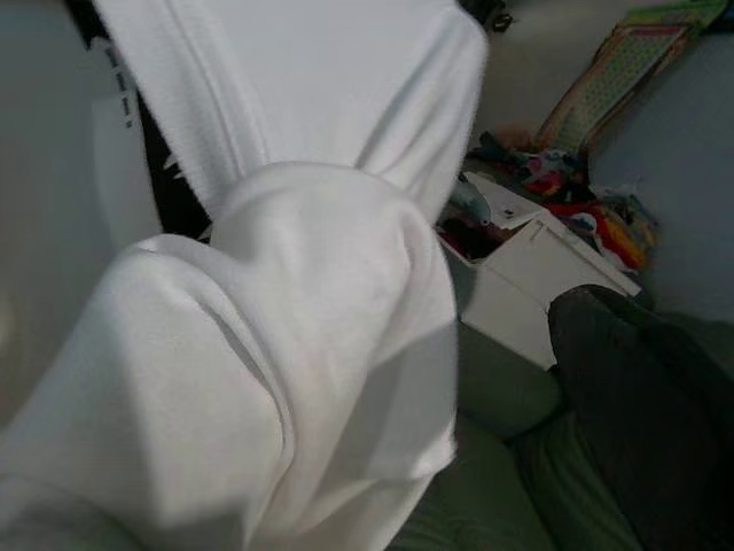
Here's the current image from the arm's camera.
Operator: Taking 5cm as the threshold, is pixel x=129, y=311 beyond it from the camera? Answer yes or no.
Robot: Yes.
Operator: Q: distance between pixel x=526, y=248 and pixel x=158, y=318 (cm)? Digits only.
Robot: 96.6
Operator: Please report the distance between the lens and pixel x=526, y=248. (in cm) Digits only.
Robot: 96.0
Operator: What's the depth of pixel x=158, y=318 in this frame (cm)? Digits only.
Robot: 6.8
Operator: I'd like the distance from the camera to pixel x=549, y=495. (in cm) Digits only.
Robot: 88.7
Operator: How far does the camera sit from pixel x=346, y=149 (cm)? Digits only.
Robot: 11.1
